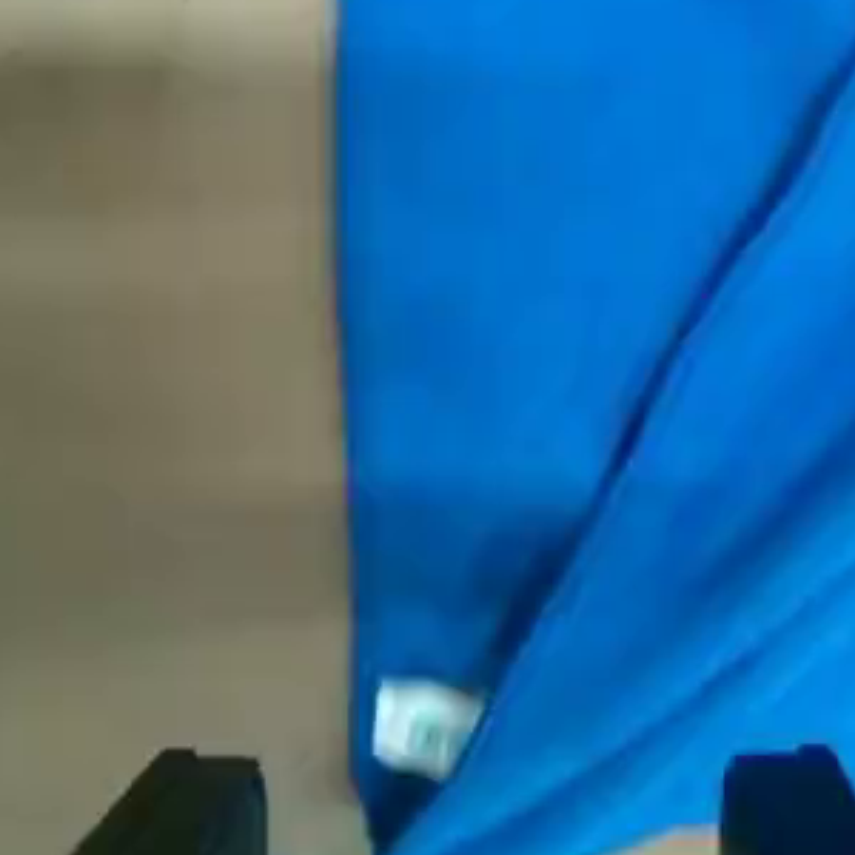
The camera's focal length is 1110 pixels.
Question: need width of the small white tag
[cm]
Answer: 2.4

Question: How far is the small white tag from where the picture was taken, in cm?
Answer: 27.5

